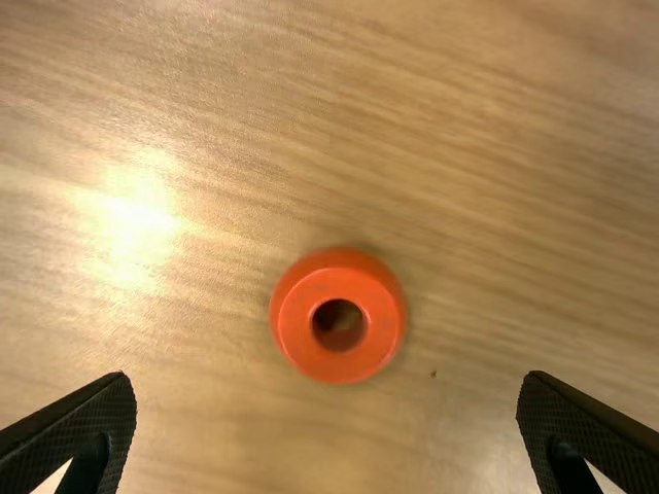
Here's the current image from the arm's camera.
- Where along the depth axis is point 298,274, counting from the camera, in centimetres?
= 12.2
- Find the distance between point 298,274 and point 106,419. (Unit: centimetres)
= 6.1
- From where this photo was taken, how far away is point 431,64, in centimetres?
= 12.5
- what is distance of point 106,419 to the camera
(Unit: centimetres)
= 8.4
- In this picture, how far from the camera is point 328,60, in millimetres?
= 125
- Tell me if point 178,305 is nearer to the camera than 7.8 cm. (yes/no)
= no
